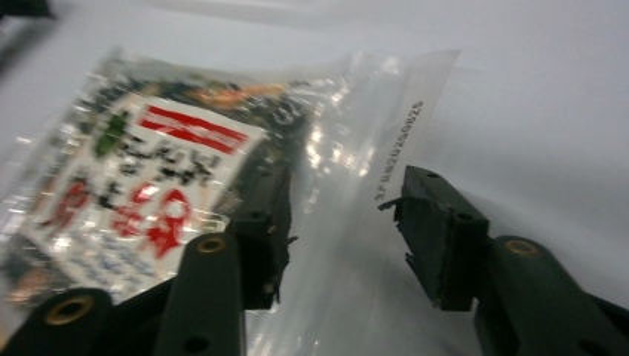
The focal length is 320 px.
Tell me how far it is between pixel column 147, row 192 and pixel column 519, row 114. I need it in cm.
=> 18.6 cm
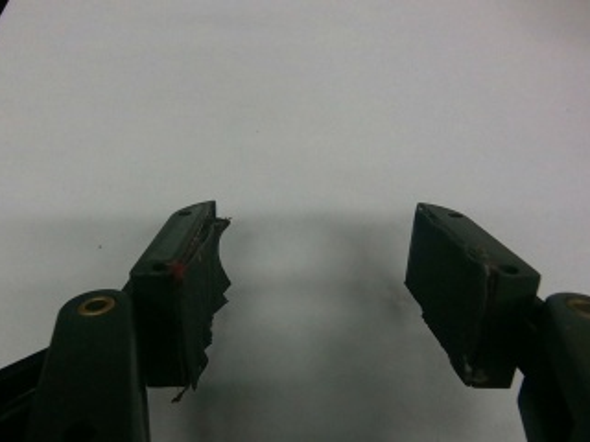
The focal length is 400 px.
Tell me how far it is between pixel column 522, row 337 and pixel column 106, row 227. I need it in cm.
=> 10.7 cm
